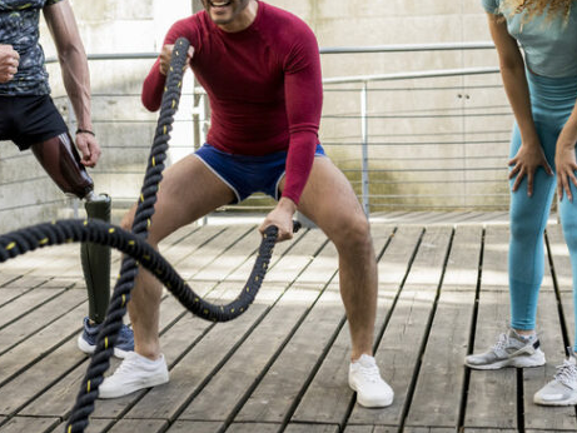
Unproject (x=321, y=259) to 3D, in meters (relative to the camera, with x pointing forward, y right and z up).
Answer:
(5.30, 0.14, -0.19)

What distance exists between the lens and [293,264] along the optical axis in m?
5.18

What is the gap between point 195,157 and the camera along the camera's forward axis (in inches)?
127

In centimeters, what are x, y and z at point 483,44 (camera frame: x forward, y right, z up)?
(580, 95, 84)

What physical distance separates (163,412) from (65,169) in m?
0.84

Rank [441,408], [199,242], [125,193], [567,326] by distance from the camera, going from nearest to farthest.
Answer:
[441,408] → [567,326] → [199,242] → [125,193]

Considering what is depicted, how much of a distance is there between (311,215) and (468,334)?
0.97 metres

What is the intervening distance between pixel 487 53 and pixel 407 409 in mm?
4869

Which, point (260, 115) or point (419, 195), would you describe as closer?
point (260, 115)

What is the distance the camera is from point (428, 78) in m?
7.63

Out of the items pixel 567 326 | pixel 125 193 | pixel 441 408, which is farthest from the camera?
pixel 125 193

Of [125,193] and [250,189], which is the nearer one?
[250,189]

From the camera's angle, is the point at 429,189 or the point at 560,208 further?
the point at 429,189

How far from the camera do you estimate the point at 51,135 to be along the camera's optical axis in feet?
11.2

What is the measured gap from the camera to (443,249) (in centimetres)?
550

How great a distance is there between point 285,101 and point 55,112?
79cm

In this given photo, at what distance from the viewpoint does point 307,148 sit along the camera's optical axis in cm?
292

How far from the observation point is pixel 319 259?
530cm

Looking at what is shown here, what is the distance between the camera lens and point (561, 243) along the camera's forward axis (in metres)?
5.68

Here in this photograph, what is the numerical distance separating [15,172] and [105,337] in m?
6.14

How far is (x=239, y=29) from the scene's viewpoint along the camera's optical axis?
9.82 ft

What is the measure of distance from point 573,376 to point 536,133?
66cm

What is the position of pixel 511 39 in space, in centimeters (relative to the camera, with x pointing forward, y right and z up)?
(323, 61, 48)
